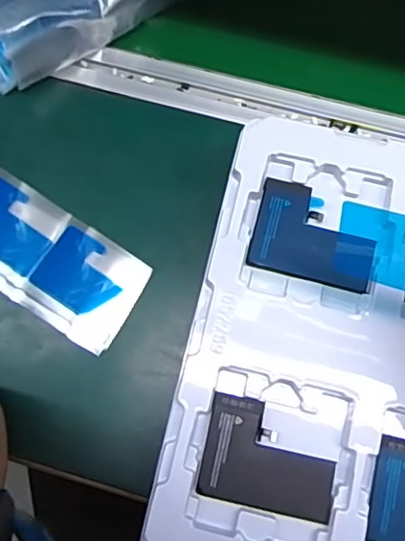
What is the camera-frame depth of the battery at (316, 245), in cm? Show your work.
Edges: (255, 222), (374, 253)
Actual span across the view: about 7.8 cm
Span in the image = sqrt((374 - 255)^2 + (253 - 222)^2) = 123 px
Focal length: about 560 px
Depth = focal length * actual span / span in the image = 560 * 7.8 / 123 = 35.5 cm
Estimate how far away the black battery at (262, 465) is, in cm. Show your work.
Edges: (205, 442), (334, 472)
Actual span across the view: about 7.7 cm
Span in the image = sqrt((334 - 205)^2 + (472 - 442)^2) = 132 px
Depth = focal length * actual span / span in the image = 560 * 7.7 / 132 = 32.7 cm
